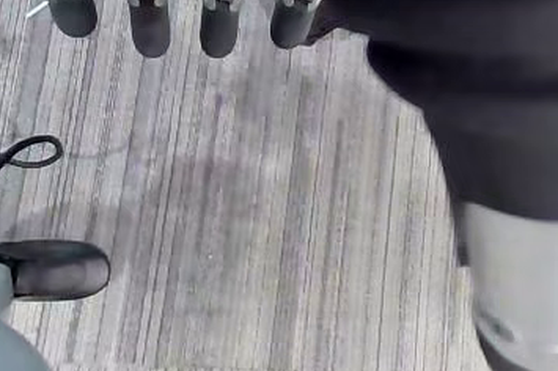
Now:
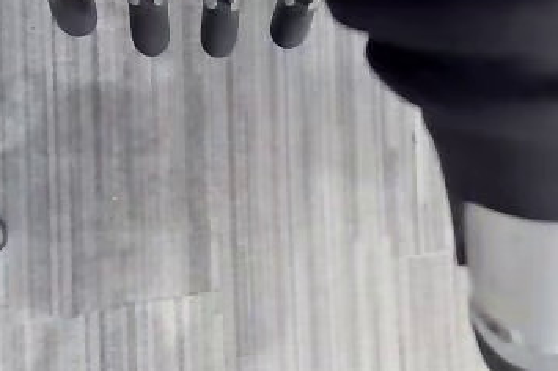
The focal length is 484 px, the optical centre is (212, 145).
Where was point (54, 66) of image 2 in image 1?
[178, 125]
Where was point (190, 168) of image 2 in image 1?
[287, 242]
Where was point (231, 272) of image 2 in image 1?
[314, 355]
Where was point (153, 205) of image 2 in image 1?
[246, 271]
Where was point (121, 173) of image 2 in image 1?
[221, 235]
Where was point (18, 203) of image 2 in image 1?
[125, 247]
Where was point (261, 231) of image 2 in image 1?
[350, 319]
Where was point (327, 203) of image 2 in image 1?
[423, 302]
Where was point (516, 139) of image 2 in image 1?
on the gripper
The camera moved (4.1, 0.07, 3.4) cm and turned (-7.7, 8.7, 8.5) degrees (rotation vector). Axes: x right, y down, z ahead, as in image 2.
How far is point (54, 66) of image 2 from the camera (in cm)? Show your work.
Same point in image 1: (178, 125)
Lens distortion: small
Without the rotation = (178, 125) rotated by (7.7, -8.7, -8.5) degrees = (94, 69)
Disparity in x = 94 - 54 = 40 px
Pixels from centre = 94 - 212 = -118 px
Depth = (focal length · move right - pixels from centre · move ahead) / disparity = (484 · 4.1 - (-118) · 3.4) / 40 = (1984.4 - (-401.2)) / 40 = 2385.6 / 40 = 59.6 cm
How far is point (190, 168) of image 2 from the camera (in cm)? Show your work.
Same point in image 1: (287, 242)
Lens distortion: small
Without the rotation = (287, 242) rotated by (7.7, -8.7, -8.5) degrees = (221, 169)
Disparity in x = 221 - 190 = 31 px
Pixels from centre = 221 - 212 = 9 px
Depth = (focal length · move right - pixels from centre · move ahead) / disparity = (484 · 4.1 - 9 · 3.4) / 31 = (1984.4 - 30.6) / 31 = 1953.8 / 31 = 63.0 cm
